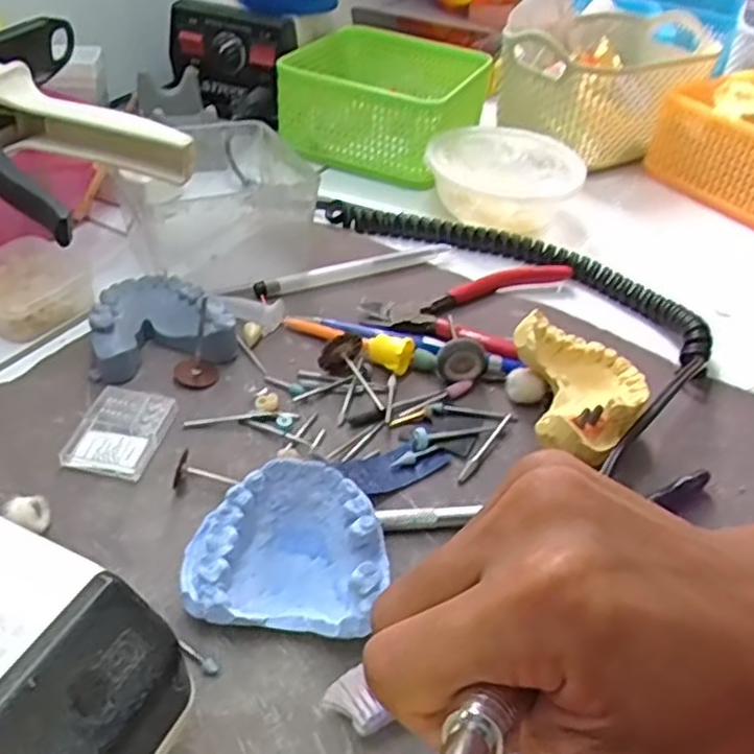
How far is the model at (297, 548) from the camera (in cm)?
26.2
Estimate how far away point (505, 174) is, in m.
0.482
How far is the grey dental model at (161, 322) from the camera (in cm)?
36.4
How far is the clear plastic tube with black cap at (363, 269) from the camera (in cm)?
43.3
